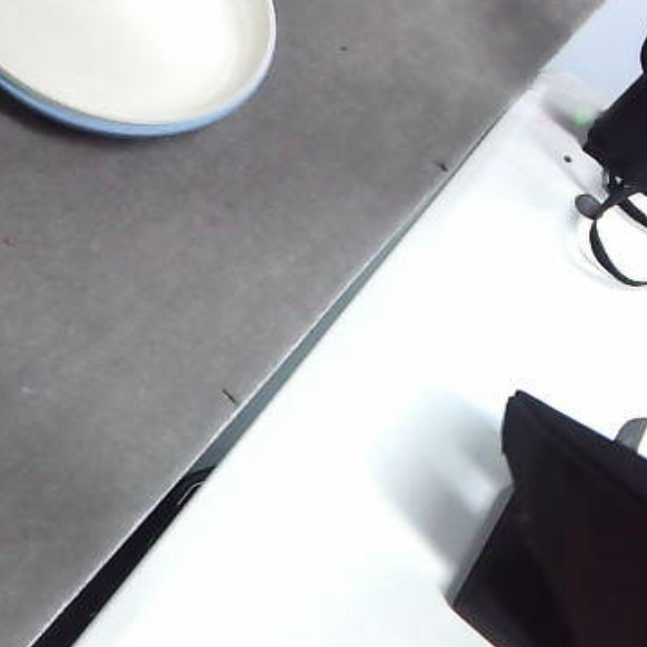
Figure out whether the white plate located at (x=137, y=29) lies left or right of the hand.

Left

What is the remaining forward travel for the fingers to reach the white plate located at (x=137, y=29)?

41.2 cm

